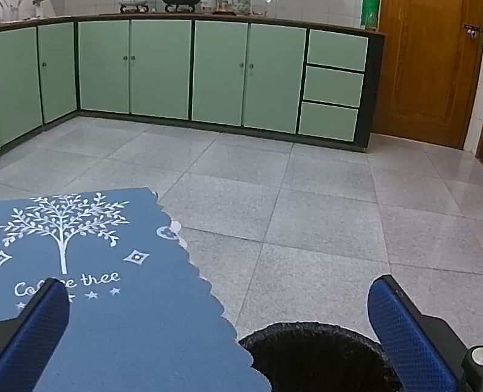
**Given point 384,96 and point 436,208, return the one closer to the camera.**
Point 436,208.

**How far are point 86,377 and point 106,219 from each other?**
0.28m.

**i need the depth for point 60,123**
2.46m.

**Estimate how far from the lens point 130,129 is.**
2.40m.

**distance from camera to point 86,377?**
0.29m.

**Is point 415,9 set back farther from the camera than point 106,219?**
Yes.

